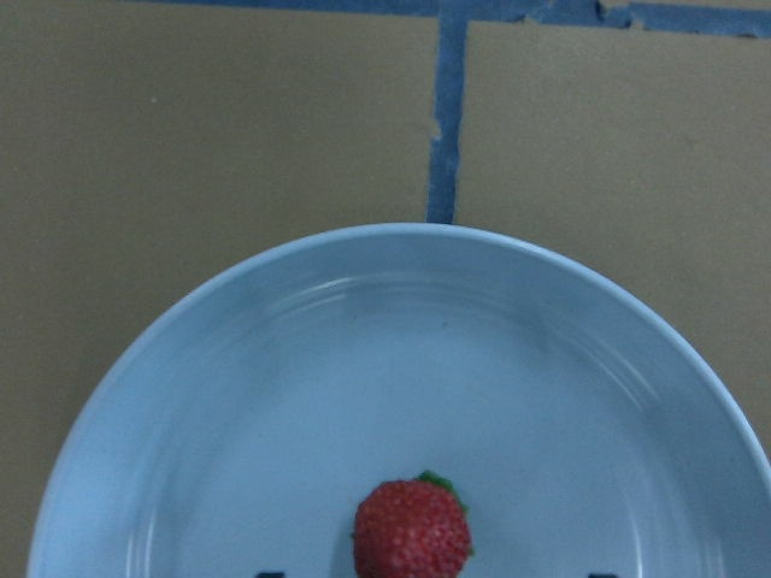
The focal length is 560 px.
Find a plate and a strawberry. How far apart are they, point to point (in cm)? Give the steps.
Plate: at (363, 247), depth ≈ 15.5 cm
Strawberry: at (412, 529), depth ≈ 15.4 cm
Difference in the image plane ≈ 7.9 cm
Depth difference = 15.5 − 15.4 = 0.1 cm
Straight-line distance = √(difference in the image plane² + depth difference²) = √(7.9² + 0.1²) = 7.9 cm
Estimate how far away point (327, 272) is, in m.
0.16
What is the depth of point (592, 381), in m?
0.17
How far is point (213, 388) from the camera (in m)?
0.16
